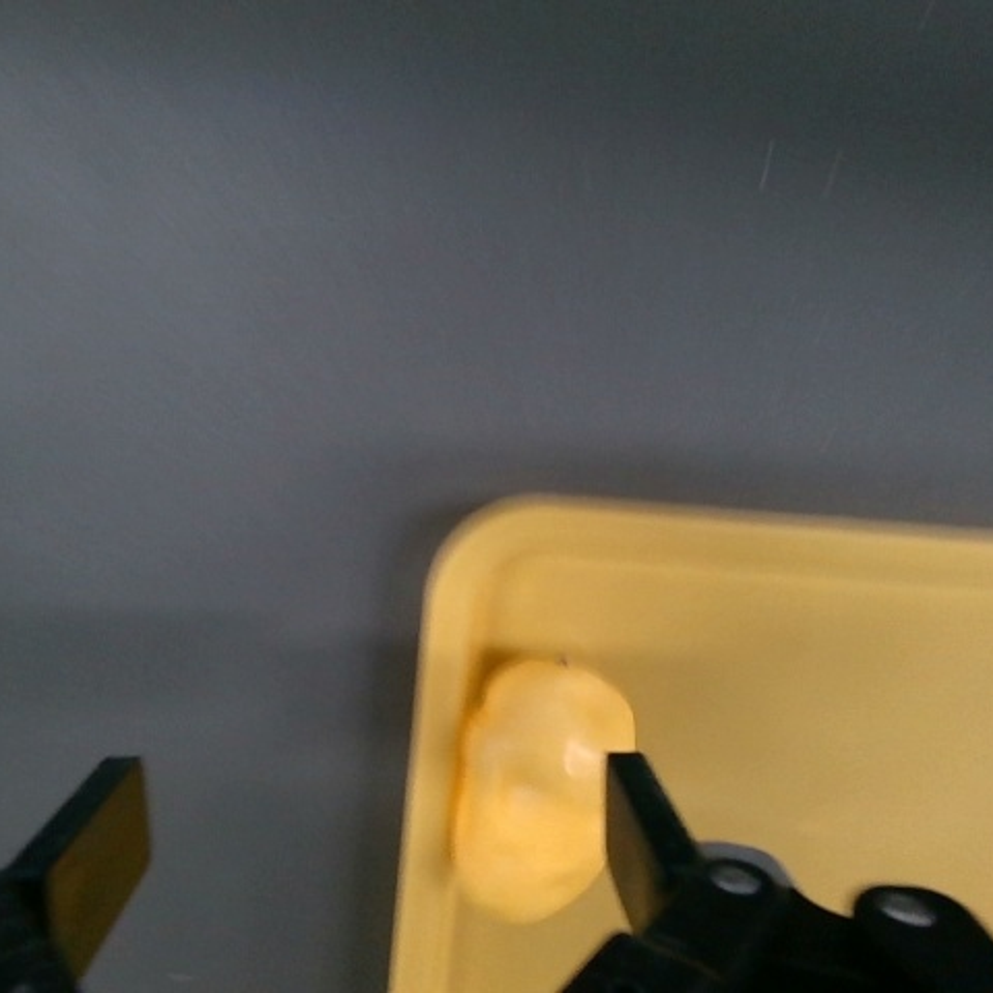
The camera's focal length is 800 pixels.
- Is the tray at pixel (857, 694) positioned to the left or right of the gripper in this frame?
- Right.
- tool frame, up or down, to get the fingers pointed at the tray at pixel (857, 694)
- Down.
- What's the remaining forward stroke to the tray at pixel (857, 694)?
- 14.5 cm.
